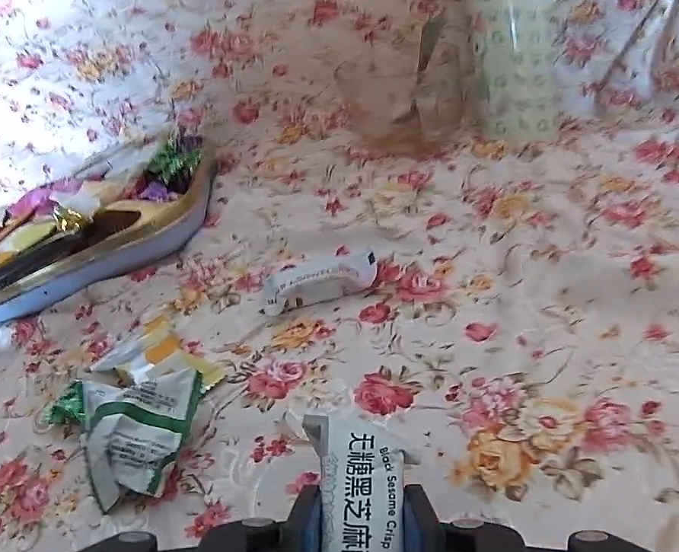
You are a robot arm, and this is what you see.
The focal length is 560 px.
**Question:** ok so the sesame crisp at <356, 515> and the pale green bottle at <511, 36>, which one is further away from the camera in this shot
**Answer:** The pale green bottle is the more distant one.

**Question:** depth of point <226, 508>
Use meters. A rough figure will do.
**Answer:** Depth: 0.22 m.

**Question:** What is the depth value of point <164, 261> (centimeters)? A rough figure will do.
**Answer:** Looks like 40 cm.

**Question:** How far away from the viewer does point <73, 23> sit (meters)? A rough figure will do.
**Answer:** Roughly 0.44 m from the viewpoint.

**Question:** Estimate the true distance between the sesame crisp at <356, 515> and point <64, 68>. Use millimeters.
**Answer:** roughly 529 mm

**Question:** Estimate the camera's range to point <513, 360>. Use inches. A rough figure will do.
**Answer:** Its depth is about 9 in.

